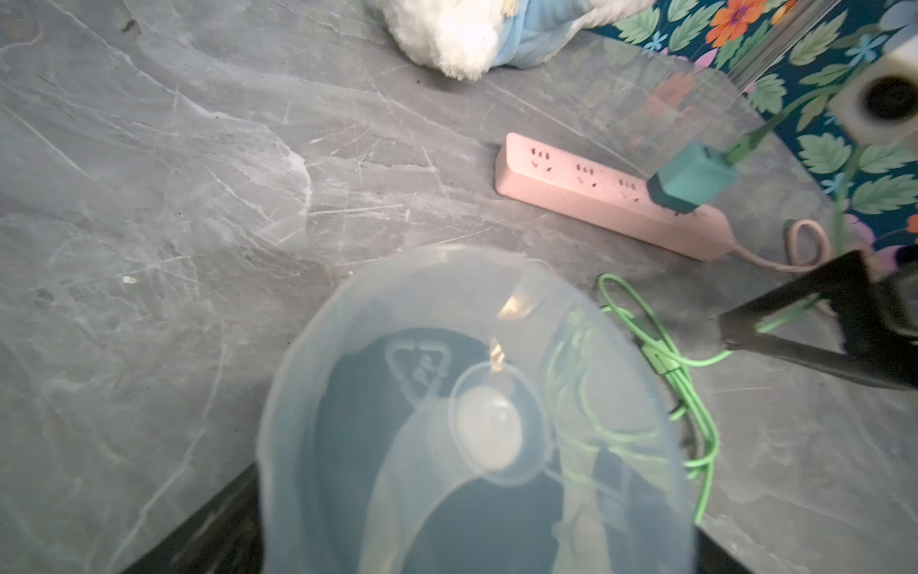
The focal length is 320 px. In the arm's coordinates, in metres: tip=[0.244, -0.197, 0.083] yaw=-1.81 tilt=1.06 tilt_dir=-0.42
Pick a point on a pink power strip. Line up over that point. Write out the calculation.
Pink power strip: at (586, 199)
Going straight down, the gripper lands at: (397, 484)
Gap right in the picture ≈ 0.137 m
Gap up in the picture ≈ 0.191 m
Picture right, in the arm's axes = (cos(yaw), sin(yaw)) = (cos(-1.81), sin(-1.81)) = (-0.237, -0.972)
Picture up, in the arm's axes = (-sin(yaw), cos(yaw)) = (0.972, -0.237)
Move = gap right * picture right + gap up * picture up = 0.137 * (-0.237, -0.972) + 0.191 * (0.972, -0.237) = (0.153, -0.178) m
Target = tip + move = (0.244, -0.197) + (0.153, -0.178) = (0.397, -0.375) m
Length of the move = sqrt(0.153^2 + (-0.178)^2) = 0.235 m
Lined up to begin with (within 0.02 m)? 0.235 >= 0.02, so no
